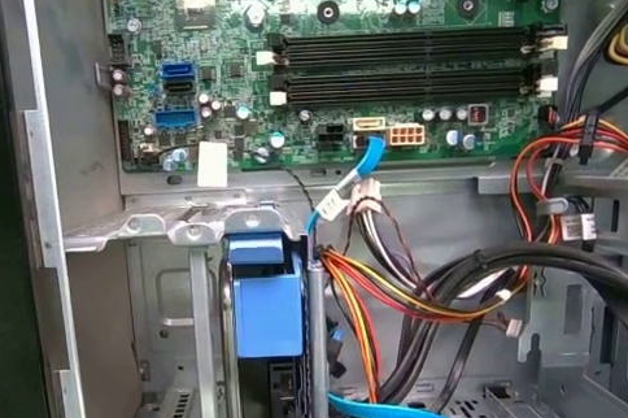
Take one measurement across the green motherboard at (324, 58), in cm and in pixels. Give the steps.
True size: about 23.5 cm
Edge pixels: (112, 58), (553, 58)
Apparent size = 553 - 112 = 441 px
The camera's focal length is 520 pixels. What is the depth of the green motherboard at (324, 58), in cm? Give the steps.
Distance from the camera = focal length * true size / apparent size = 520 * 23.5 / 441 = 27.7 cm
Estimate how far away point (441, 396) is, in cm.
29.8
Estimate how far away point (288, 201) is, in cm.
30.3
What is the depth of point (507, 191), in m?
0.29
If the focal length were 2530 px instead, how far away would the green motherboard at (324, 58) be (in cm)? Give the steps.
Distance from the camera = focal length * true size / apparent size = 2530 * 23.5 / 441 = 134.8 cm
